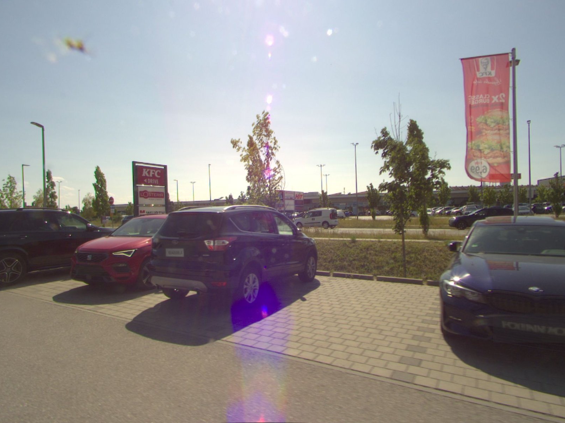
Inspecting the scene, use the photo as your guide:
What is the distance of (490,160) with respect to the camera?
37.6 ft

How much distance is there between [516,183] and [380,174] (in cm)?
406

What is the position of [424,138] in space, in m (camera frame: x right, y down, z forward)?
(7.88, -3.93, 19.84)

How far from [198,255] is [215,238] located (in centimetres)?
36

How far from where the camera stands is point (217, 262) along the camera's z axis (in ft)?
16.8

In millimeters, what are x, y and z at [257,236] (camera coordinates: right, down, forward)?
(-439, 420, 5976)

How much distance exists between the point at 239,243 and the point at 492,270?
341 cm

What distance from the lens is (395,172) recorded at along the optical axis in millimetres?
12786

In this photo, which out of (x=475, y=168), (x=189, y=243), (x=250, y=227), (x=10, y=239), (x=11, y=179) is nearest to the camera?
(x=189, y=243)

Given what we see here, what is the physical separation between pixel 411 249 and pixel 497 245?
951 cm

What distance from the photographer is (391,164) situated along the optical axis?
10869 millimetres

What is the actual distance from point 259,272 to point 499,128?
968 centimetres

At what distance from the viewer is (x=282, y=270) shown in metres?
6.80

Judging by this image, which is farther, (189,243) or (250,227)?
(250,227)

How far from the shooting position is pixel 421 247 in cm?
1514

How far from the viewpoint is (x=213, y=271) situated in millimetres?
5144

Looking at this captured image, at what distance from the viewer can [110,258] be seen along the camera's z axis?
6.70 meters

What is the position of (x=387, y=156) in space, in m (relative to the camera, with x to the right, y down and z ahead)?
(3.77, -1.90, 12.77)

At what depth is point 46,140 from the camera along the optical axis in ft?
56.5

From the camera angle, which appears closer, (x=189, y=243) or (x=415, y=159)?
(x=189, y=243)

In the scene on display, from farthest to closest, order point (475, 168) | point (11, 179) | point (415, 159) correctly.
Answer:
point (11, 179) → point (415, 159) → point (475, 168)

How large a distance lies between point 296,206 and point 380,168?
133ft

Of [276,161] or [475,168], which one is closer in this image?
[475,168]
